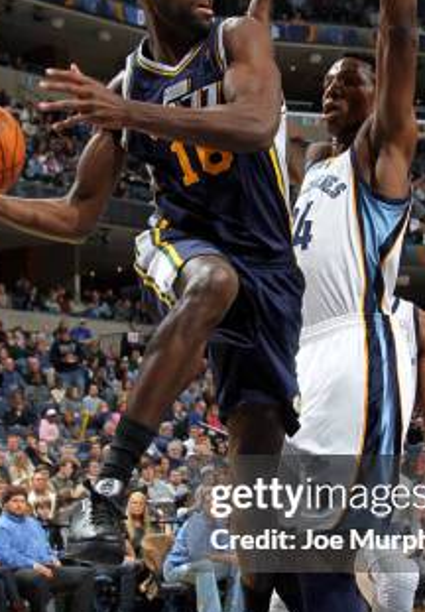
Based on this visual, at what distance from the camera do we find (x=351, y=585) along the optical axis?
147 inches

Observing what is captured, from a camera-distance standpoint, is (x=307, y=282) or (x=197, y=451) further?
(x=197, y=451)

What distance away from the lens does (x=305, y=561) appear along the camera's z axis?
3.75 meters

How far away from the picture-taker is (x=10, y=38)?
1255 inches

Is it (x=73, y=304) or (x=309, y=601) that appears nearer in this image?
(x=309, y=601)

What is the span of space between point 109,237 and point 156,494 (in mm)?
16256

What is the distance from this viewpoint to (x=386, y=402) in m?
3.98

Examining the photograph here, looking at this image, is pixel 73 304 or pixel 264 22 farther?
pixel 73 304

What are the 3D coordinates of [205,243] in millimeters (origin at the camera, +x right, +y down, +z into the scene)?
(-18, -166, 3643)

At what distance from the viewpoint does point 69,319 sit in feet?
84.4

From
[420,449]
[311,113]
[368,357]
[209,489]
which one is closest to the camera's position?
[368,357]

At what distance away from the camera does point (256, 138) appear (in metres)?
3.43

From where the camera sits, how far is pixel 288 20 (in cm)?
3527

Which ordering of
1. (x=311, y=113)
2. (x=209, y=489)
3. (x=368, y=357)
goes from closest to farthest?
1. (x=368, y=357)
2. (x=209, y=489)
3. (x=311, y=113)

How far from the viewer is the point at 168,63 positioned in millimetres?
3862

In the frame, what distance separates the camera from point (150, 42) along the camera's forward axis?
392 centimetres

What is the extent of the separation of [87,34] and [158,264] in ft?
95.4

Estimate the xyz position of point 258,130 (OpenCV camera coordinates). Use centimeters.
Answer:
(11, -43, 343)

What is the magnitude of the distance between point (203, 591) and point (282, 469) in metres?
8.30

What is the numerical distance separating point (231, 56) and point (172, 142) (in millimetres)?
276

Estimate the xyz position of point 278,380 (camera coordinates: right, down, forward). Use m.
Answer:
(0.18, 0.20, 3.73)

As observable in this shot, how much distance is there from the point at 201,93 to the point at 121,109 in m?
0.52

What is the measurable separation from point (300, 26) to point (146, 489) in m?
22.5
